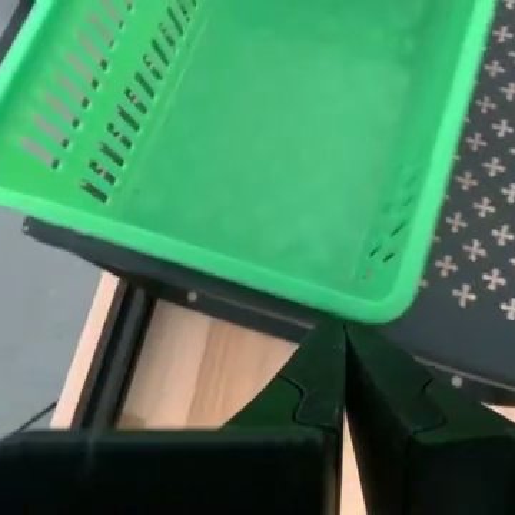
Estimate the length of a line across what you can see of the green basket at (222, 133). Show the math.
Physical size ≈ 11.5 cm
Edges: (16, 40), (449, 167)
Size in pixels = √((449 - 16)² + (167 - 40)²) = 451 px
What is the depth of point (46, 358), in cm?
114.3
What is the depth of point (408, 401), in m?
0.066
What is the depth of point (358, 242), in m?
0.158
